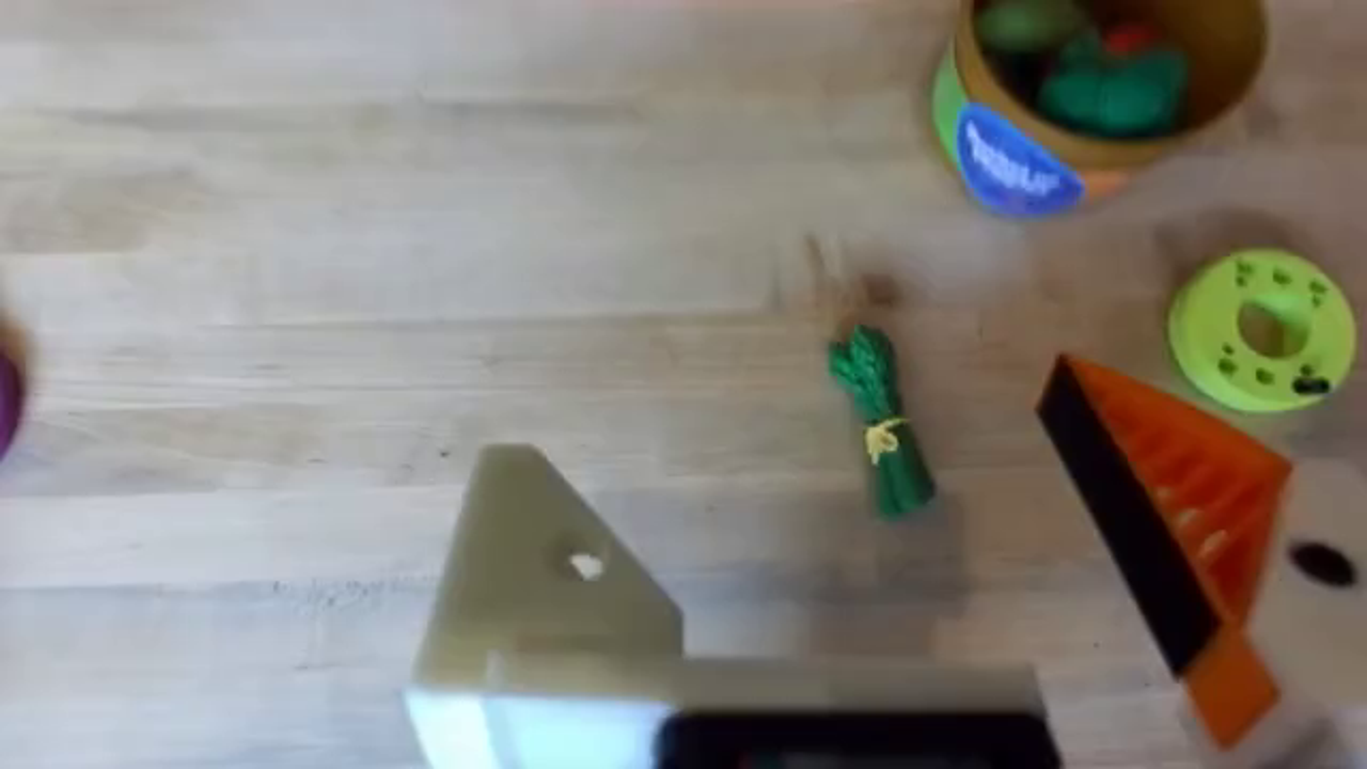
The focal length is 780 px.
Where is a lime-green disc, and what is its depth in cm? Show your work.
Position in the image: (1261, 319)
Edges: (1262, 250), (1262, 411)
Apparent span = 411 - 250 = 161 px
True span ≈ 8.8 cm
Distance = focal length × true span / apparent span = 780 × 8.8 / 161 = 42.6 cm
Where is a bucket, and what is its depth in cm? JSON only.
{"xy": [1036, 169], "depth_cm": 40.1}
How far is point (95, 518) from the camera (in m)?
0.405
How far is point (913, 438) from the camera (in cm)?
40.7
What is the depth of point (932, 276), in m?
0.455
